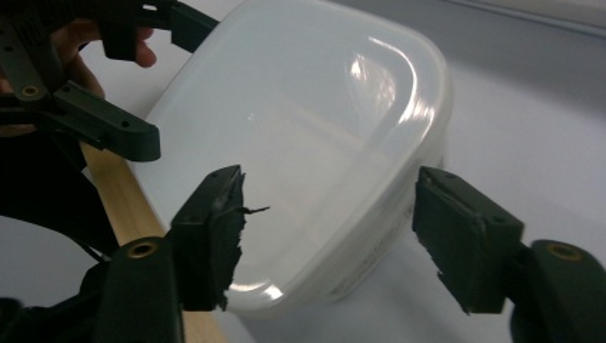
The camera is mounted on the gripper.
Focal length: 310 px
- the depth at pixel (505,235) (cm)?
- 6.6 cm
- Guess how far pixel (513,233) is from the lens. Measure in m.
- 0.066 m
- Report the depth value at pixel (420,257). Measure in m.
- 0.142 m
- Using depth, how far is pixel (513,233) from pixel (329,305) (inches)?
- 4.0 in
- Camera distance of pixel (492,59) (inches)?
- 6.8 in
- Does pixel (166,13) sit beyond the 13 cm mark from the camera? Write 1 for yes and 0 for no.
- 1
